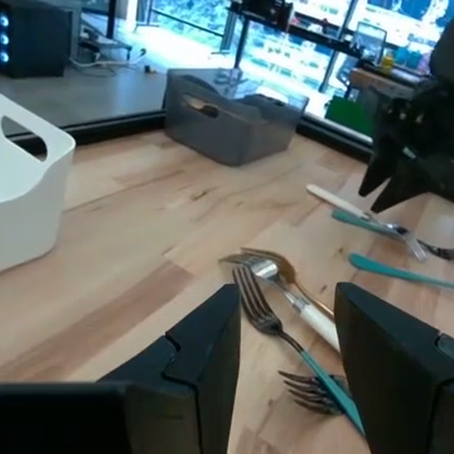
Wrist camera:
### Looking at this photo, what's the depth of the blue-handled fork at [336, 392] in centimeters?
about 25.4 cm

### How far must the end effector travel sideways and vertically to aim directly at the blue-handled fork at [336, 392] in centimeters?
4.3 cm to the right, 12.6 cm down

